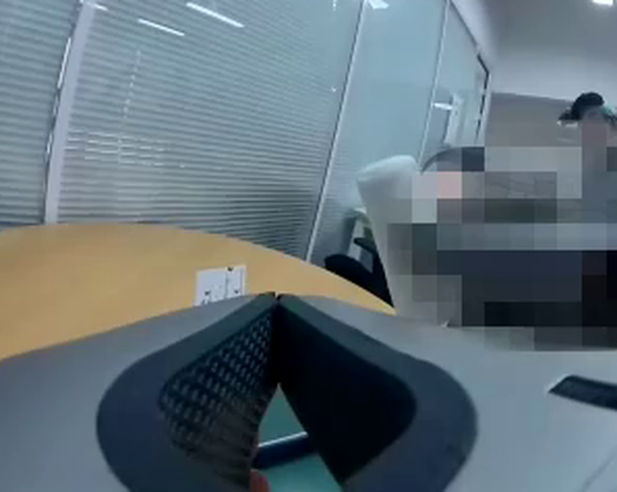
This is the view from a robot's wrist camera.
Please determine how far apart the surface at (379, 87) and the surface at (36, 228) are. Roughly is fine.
1.7 m
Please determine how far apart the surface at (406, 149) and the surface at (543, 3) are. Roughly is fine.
3.3 m
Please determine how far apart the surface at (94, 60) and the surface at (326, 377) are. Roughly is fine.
0.9 m
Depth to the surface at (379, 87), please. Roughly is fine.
1.6 m
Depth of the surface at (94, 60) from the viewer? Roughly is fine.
0.6 m
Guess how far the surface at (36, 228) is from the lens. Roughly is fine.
0.6 m
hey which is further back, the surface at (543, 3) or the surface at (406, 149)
the surface at (543, 3)
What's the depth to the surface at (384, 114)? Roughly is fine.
1.7 m
